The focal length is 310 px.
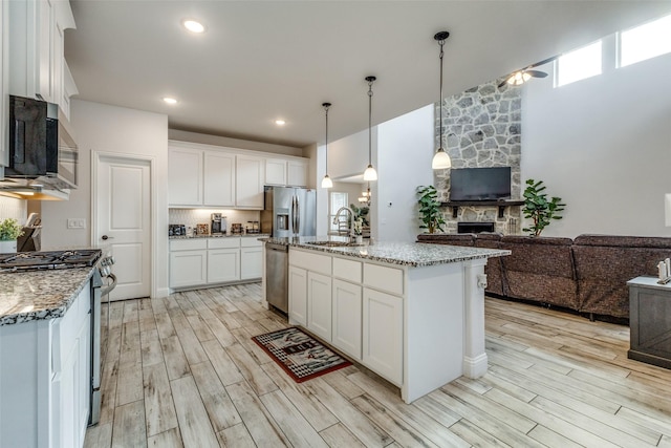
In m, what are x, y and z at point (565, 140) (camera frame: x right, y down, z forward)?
(4.94, -1.80, 6.56)

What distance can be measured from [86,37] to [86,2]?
0.51 m

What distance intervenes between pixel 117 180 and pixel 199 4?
9.92ft

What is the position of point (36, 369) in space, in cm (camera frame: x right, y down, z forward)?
(-88, 43, 90)

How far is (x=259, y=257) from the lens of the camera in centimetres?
529

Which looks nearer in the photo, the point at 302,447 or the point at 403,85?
the point at 302,447

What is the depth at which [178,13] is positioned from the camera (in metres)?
2.22

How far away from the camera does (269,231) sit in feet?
17.7

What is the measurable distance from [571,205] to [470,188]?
6.75ft

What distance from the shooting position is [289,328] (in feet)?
10.4

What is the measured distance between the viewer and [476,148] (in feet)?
25.4

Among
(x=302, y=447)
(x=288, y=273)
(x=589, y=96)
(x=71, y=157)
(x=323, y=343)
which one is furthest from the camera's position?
(x=589, y=96)

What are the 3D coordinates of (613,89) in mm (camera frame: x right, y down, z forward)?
(5449, -2627, 5984)

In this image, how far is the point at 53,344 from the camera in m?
0.95

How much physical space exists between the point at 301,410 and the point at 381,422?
48 cm

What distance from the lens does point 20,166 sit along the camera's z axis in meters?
1.43

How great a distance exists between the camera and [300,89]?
356 cm

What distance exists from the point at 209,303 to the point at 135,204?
1.76m

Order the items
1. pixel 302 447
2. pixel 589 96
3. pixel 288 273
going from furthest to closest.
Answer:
pixel 589 96
pixel 288 273
pixel 302 447

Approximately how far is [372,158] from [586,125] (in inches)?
174

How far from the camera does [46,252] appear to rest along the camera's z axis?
219 centimetres

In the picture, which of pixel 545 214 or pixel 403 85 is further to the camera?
pixel 545 214

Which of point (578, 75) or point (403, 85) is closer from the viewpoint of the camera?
point (403, 85)
